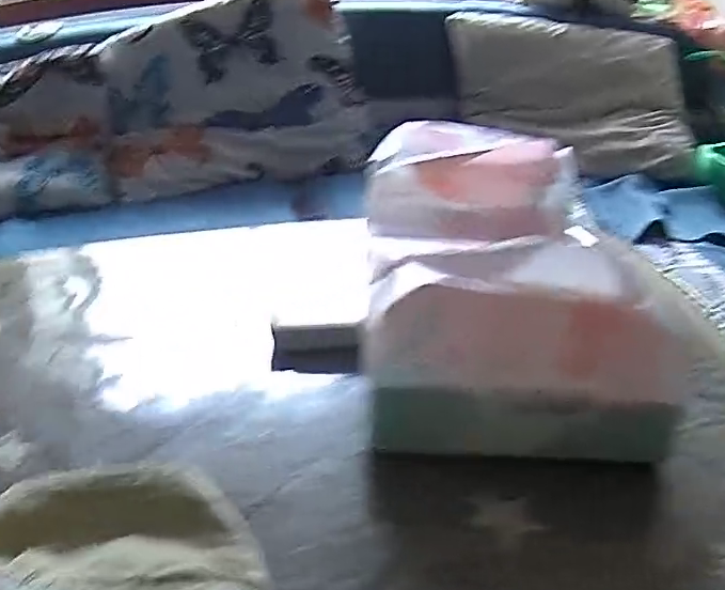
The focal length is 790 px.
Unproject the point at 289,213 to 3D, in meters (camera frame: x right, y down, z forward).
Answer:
(-0.133, -0.156, 1.513)

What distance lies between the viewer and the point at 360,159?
1776 mm

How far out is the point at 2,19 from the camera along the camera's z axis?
2008mm

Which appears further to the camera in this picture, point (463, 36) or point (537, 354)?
point (463, 36)

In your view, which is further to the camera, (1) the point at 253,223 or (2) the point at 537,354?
(1) the point at 253,223

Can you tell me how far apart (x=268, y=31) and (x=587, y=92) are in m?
0.746

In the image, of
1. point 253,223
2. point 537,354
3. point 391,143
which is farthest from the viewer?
point 253,223

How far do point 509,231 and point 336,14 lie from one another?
1.480 meters

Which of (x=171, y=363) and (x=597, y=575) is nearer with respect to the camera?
(x=597, y=575)

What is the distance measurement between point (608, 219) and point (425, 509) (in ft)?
4.351

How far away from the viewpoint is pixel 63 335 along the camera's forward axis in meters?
0.375

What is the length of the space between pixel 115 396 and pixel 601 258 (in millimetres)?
206

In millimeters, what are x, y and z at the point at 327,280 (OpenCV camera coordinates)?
(-19, -8, 431)

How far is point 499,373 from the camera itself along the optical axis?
0.270 metres

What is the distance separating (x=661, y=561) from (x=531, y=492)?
54mm

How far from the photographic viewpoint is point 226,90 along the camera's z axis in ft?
5.657

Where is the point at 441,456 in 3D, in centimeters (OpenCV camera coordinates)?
(3.0, 5.8, 29.0)

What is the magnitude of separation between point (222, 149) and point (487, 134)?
129.5 centimetres

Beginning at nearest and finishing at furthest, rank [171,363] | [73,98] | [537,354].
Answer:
[537,354] < [171,363] < [73,98]

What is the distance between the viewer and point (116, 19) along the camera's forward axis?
5.958 ft

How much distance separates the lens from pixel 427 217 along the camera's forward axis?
44.2 cm

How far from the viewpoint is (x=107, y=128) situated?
5.546ft

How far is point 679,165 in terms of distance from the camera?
67.42 inches
